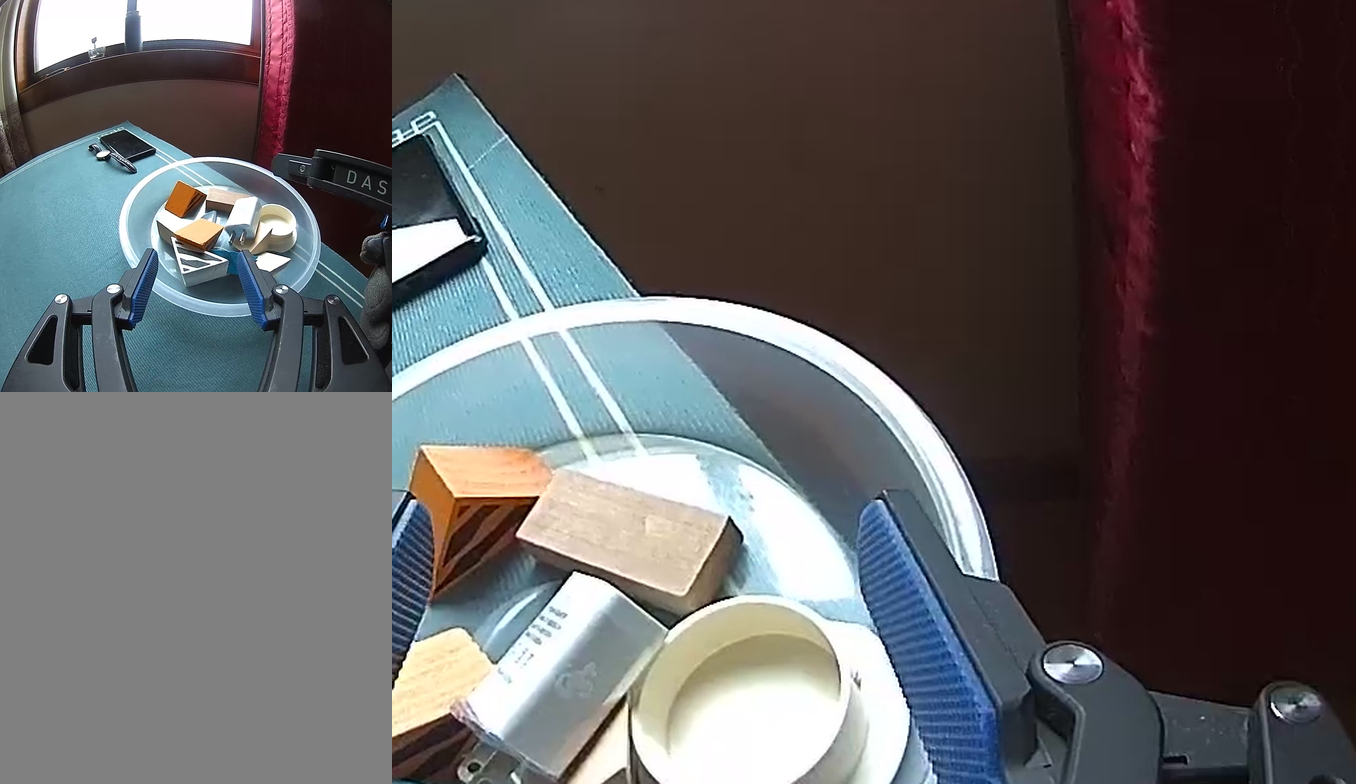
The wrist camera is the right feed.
### Looking at this photo, what's the depth of the plain wood block @ (629,536)? Roughly is fine.
about 21 centimeters

### Looking at this photo, what's the depth of the white charger plug @ (561,683)? Roughly is fine.
about 16 centimeters

### Looking at this photo, what's the depth of the point at (568,469)? Roughly is fine.
about 23 centimeters

